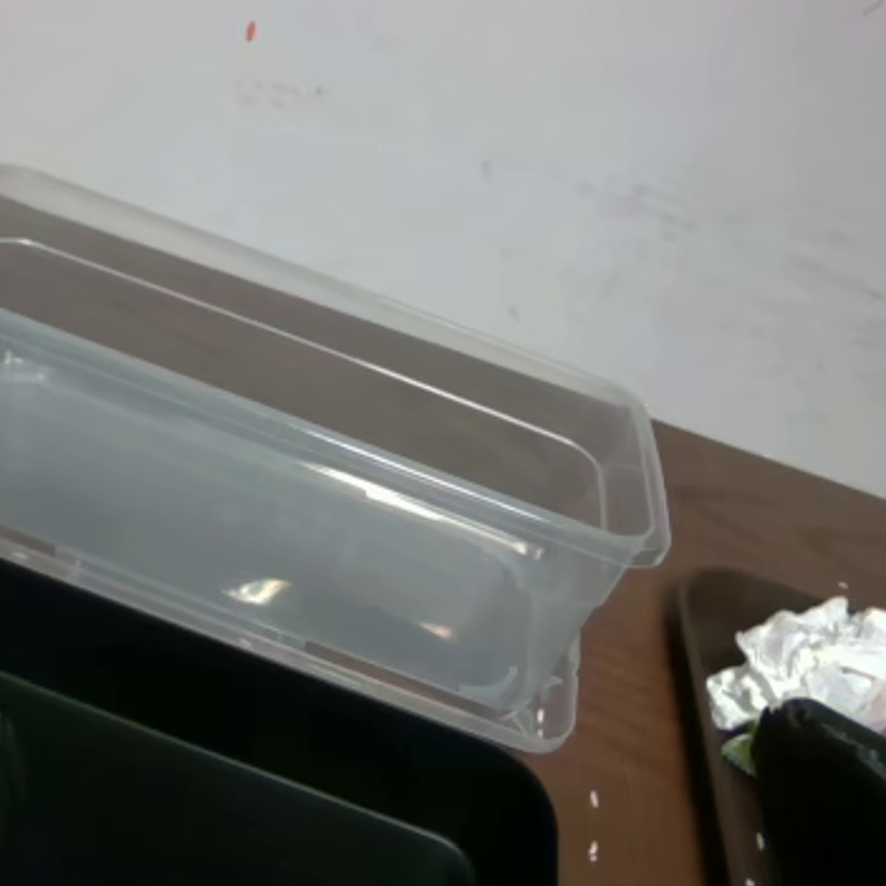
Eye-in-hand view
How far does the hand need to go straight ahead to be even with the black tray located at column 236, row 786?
12.3 centimetres
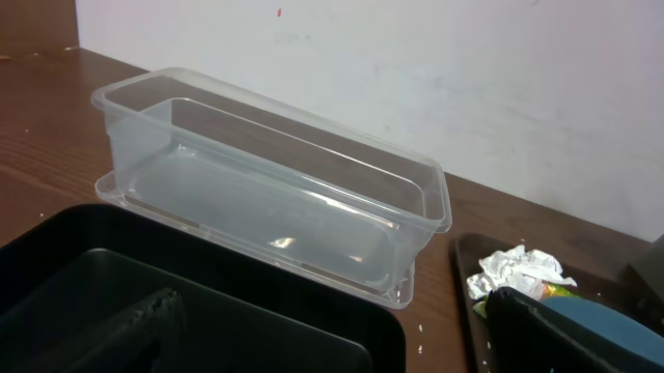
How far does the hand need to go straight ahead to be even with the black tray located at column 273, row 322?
12.3 centimetres
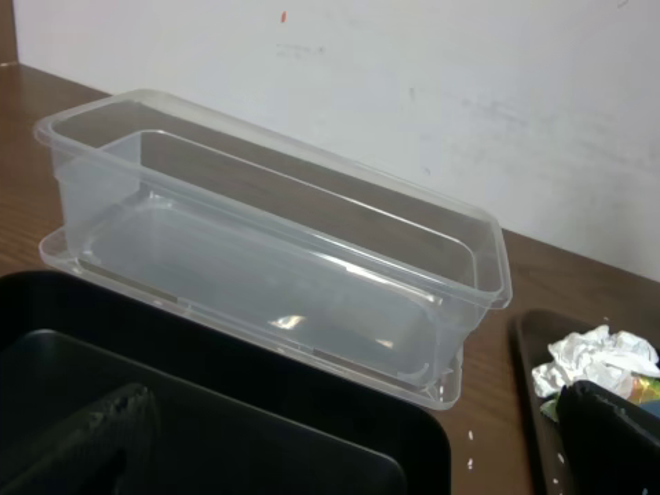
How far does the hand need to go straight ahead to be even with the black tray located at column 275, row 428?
12.3 centimetres
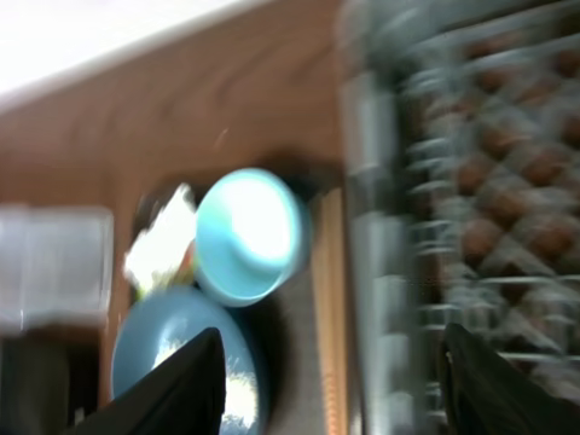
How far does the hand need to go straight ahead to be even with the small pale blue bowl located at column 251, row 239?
29.1 centimetres
